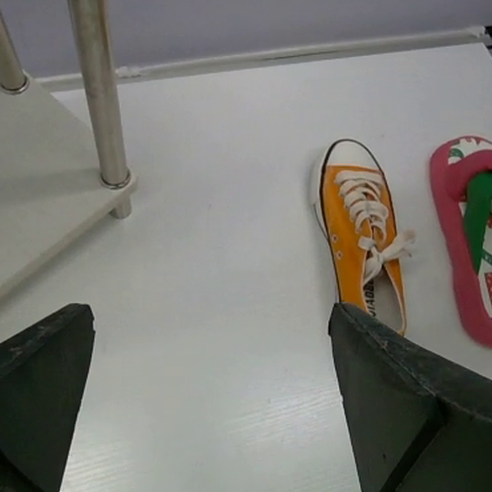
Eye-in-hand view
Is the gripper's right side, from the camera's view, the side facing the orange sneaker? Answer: Yes.
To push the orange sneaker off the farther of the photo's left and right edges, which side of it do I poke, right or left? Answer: Right.
